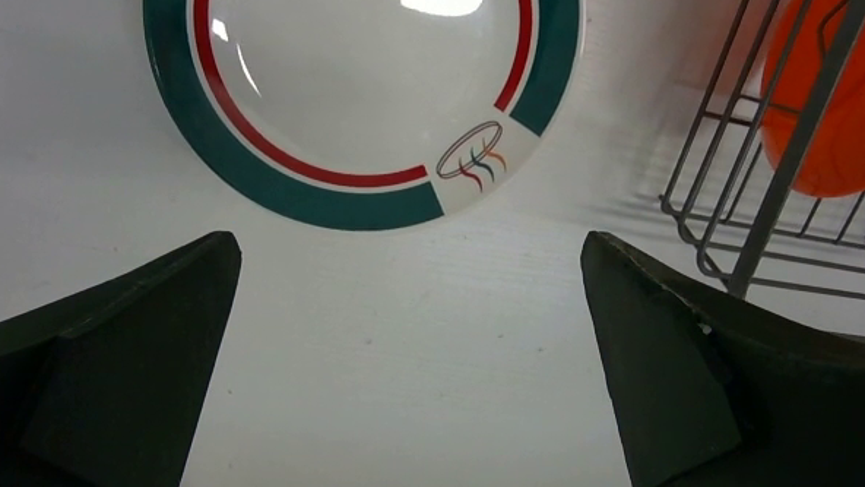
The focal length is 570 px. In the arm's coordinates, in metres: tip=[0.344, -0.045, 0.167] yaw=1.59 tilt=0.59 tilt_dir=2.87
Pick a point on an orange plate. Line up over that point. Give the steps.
Orange plate: pixel (849, 160)
Spot straight below the gripper: (363, 121)
Offset right in the picture: about 0.202 m
Offset up in the picture: about -0.008 m
Picture right, in the arm's axes = (cos(yaw), sin(yaw)) = (cos(1.59), sin(1.59)) = (-0.019, 1.000)
Picture up, in the arm's axes = (-sin(yaw), cos(yaw)) = (-1.000, -0.019)
Move = offset right * picture right + offset up * picture up = 0.202 * (-0.019, 1.000) + (-0.008) * (-1.000, -0.019) = (0.004, 0.202) m
Target = tip + move = (0.344, -0.045) + (0.004, 0.202) = (0.348, 0.157) m
Length of the move = sqrt(0.004^2 + 0.202^2) = 0.202 m
Lined up to begin with (within 0.02 m)? 0.202 >= 0.02, so no
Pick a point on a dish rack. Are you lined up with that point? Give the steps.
Dish rack: pixel (757, 233)
Spot straight below the gripper: (363, 121)
Offset right in the picture: about 0.164 m
Offset up in the picture: about -0.039 m
Picture right, in the arm's axes = (cos(yaw), sin(yaw)) = (cos(1.59), sin(1.59)) = (-0.019, 1.000)
Picture up, in the arm's axes = (-sin(yaw), cos(yaw)) = (-1.000, -0.019)
Move = offset right * picture right + offset up * picture up = 0.164 * (-0.019, 1.000) + (-0.039) * (-1.000, -0.019) = (0.036, 0.165) m
Target = tip + move = (0.344, -0.045) + (0.036, 0.165) = (0.380, 0.120) m
Length of the move = sqrt(0.036^2 + 0.165^2) = 0.169 m
Lined up (within 0.02 m)? 0.169 >= 0.02, so no
